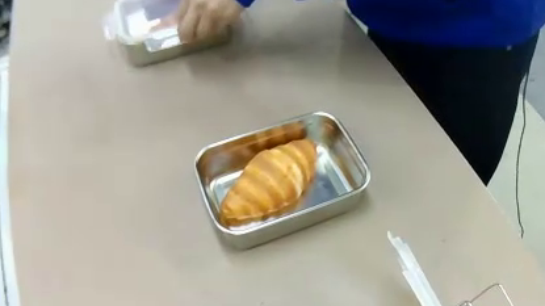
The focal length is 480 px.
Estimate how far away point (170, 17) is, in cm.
75.1
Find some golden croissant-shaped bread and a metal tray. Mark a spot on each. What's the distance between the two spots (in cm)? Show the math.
Golden croissant-shaped bread: pixel (275, 177), depth ≈ 54.7 cm
Metal tray: pixel (343, 175), depth ≈ 59.8 cm
Gap in the image plane ≈ 8.3 cm
Depth gap = 59.8 - 54.7 = 5.1 cm
Distance = √(gap in the image plane² + depth gap²) = √(8.3² + 5.1²) = 9.7 cm
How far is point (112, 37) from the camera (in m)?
0.75
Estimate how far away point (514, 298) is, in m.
0.51
